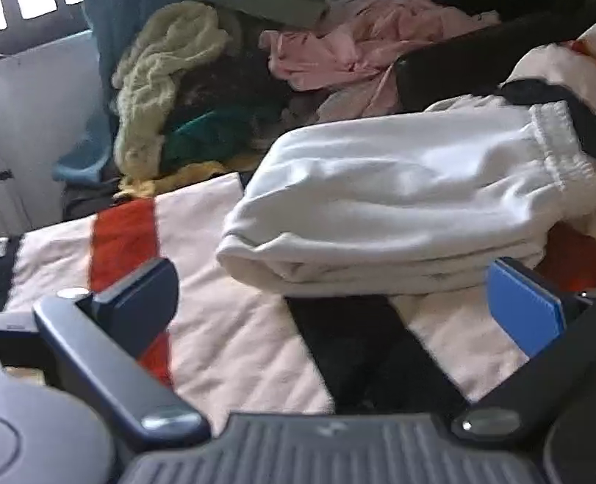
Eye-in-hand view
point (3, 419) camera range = 6 centimetres.
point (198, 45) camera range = 140 centimetres.
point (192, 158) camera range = 132 centimetres.
